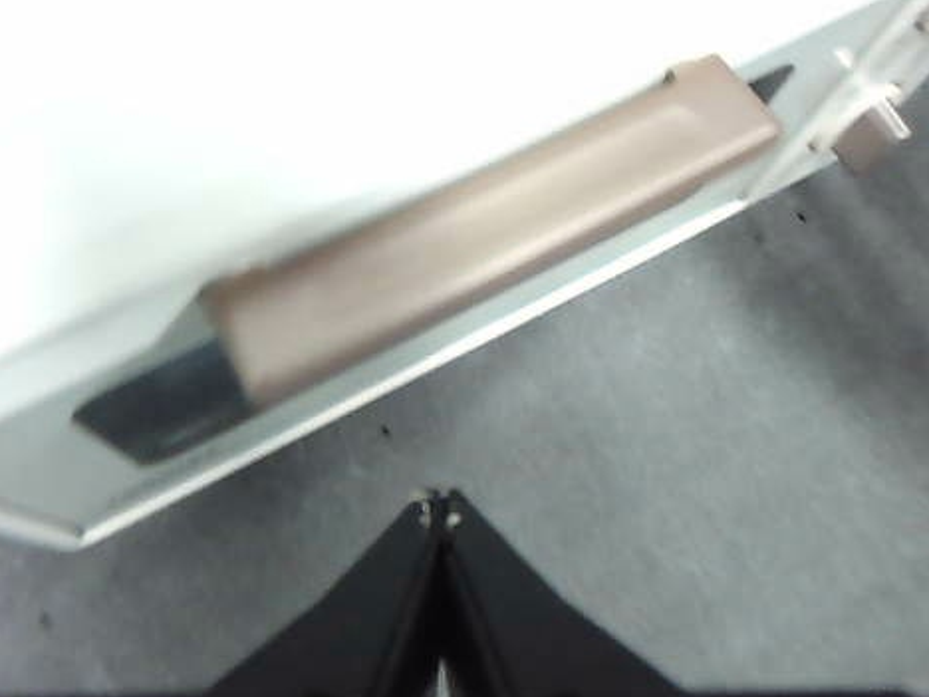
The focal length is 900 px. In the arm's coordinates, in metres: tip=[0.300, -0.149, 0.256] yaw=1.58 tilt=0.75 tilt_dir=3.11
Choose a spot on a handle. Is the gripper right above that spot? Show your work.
Handle: pixel (485, 249)
Going straight down, the gripper lands at: (421, 653)
Error right in the picture ≈ 0.011 m
Error up in the picture ≈ 0.073 m
Picture right, in the arm's axes = (cos(yaw), sin(yaw)) = (cos(1.58), sin(1.58)) = (-0.009, 1.000)
Picture up, in the arm's axes = (-sin(yaw), cos(yaw)) = (-1.000, -0.009)
Move = error right · picture right + error up · picture up = 0.011 · (-0.009, 1.000) + 0.073 · (-1.000, -0.009) = (-0.073, 0.010) m
Goal = tip + move = (0.300, -0.149) + (-0.073, 0.010) = (0.227, -0.139) m
Length of the move = √((-0.073)² + 0.010²) = 0.074 m
Lined up (within 0.02 m)? 0.074 ≥ 0.02, so no
